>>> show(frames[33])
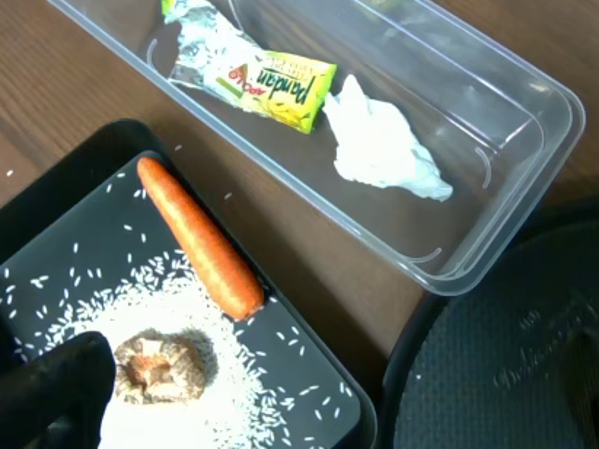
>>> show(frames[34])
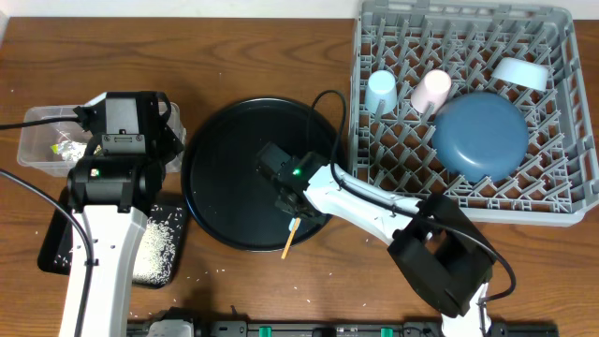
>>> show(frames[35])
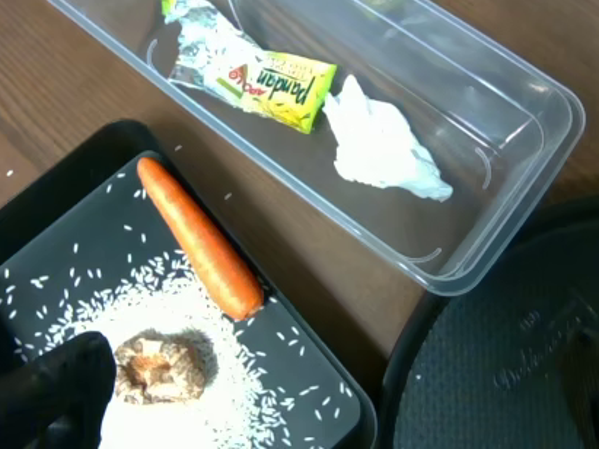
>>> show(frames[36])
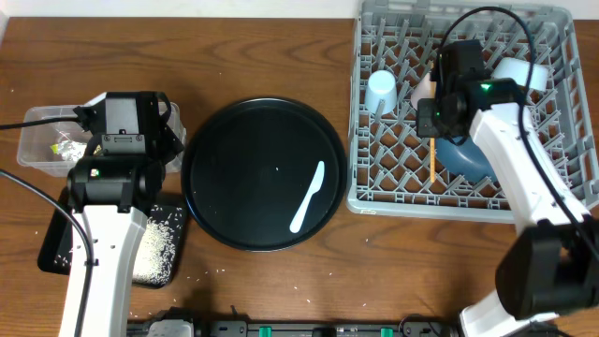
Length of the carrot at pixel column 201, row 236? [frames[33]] It measures roughly 13 cm.
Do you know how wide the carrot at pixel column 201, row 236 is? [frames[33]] I'd estimate 3 cm.
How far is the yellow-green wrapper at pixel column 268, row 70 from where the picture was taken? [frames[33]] Looks like 35 cm.
